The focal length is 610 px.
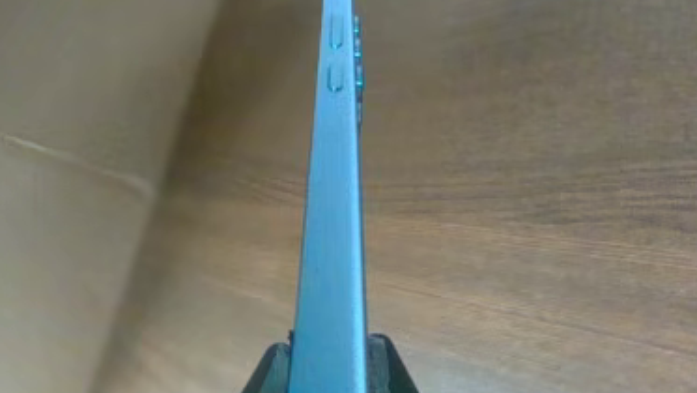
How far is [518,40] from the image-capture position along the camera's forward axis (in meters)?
0.47

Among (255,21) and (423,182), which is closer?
(423,182)

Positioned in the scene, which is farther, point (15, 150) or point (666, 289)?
point (15, 150)

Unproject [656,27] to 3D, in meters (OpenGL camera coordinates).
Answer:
(0.195, 0.108, -0.386)

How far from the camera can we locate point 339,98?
0.365ft

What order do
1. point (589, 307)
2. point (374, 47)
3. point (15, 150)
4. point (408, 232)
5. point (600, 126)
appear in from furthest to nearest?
point (15, 150), point (374, 47), point (408, 232), point (600, 126), point (589, 307)

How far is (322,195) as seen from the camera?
0.309ft

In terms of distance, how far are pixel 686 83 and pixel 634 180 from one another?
0.07 meters

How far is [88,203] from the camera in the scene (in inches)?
32.86

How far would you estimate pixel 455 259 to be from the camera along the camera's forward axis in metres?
0.45

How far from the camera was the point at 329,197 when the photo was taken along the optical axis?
9.4cm

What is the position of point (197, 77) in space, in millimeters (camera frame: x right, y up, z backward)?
(-237, 186, -929)

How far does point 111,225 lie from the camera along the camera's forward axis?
853 mm

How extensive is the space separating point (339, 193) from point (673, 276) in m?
0.30

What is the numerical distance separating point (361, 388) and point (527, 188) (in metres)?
0.37

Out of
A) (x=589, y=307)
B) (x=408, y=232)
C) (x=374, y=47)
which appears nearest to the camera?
(x=589, y=307)

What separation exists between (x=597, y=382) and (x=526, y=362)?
0.04 m

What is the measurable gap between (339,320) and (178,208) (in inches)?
30.72

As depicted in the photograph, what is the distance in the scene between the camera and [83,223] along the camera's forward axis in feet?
2.72

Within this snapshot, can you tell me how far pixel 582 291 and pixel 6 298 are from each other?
713mm

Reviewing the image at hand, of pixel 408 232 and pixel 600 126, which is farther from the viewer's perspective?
pixel 408 232

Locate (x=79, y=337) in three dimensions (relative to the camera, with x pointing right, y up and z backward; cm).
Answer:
(-37.1, -19.4, -82.9)

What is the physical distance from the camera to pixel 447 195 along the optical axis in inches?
18.59
